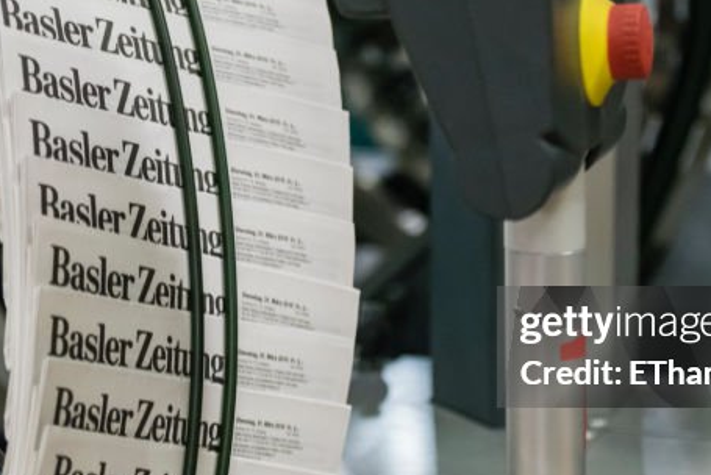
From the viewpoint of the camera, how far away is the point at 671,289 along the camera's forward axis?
1.84 m

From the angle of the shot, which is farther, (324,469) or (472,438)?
(472,438)

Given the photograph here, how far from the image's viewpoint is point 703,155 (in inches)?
104

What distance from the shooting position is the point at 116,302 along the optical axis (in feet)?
4.30

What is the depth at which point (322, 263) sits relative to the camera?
142 centimetres

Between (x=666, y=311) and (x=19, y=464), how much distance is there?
58 cm

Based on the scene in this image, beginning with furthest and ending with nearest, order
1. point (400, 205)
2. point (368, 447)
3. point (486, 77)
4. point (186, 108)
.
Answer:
point (400, 205)
point (368, 447)
point (186, 108)
point (486, 77)

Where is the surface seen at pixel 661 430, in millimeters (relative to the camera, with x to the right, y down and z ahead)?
(256, 161, 1816)

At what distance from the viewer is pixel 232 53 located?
1405 millimetres

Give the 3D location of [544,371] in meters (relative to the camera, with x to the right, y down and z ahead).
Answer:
(0.10, 0.07, 1.20)

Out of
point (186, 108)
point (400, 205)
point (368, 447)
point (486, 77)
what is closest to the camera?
point (486, 77)

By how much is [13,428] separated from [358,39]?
1.85 metres

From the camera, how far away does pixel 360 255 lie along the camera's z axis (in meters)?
3.22

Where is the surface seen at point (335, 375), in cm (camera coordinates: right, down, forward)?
(-1, 9, 142)

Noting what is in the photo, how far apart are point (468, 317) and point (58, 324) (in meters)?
0.63

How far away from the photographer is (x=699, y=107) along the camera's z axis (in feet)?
8.44

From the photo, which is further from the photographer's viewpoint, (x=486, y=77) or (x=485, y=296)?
(x=485, y=296)

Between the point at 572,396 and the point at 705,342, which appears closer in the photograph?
the point at 572,396

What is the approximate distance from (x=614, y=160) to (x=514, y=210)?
693mm

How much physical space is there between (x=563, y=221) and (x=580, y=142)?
0.15 ft

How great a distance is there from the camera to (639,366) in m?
1.74

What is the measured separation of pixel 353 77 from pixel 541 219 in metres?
1.91

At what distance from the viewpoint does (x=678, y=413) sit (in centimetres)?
185
